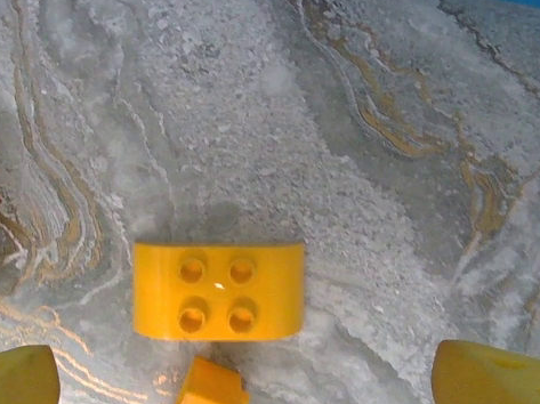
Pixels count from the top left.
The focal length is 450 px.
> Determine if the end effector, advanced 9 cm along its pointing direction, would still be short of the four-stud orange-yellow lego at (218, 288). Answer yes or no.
no
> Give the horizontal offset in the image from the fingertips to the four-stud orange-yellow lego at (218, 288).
left 0.8 cm
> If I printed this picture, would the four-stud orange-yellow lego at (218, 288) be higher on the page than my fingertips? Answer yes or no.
yes
